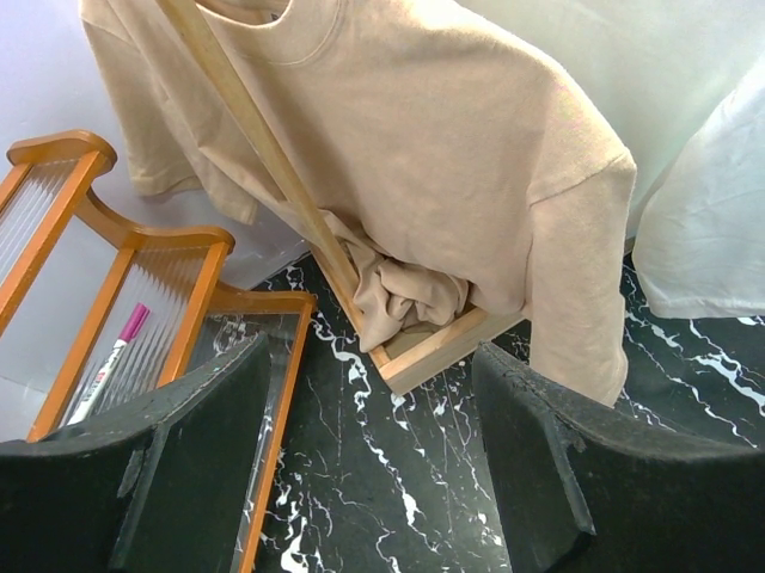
how much distance between gripper fingers and the beige shirt at (450,149) -> 5.4 in
Is the pink marker at (139,315) beyond where the jaws end up after a 4.5 in advance along their pointing direction? -> yes
Determine the left-right offset of the pink marker at (139,315) from the fingertips. -> 9.3 in to the left
